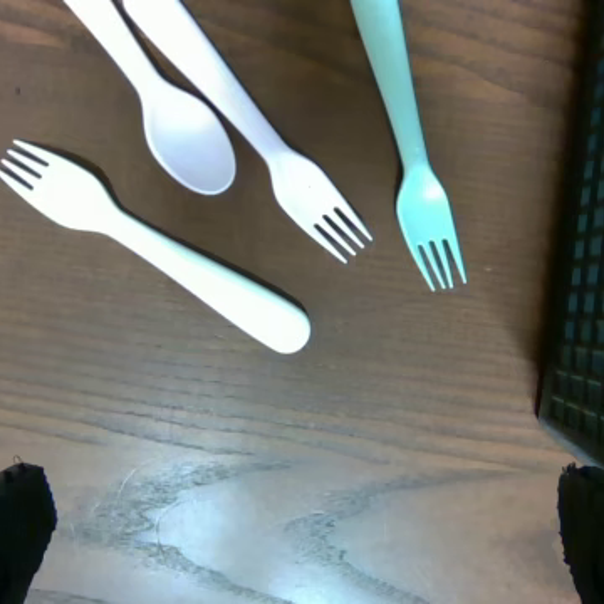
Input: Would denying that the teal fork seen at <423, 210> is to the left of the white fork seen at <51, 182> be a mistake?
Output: no
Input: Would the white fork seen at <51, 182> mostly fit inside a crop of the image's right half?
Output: no
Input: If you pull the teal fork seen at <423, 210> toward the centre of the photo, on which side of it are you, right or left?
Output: left
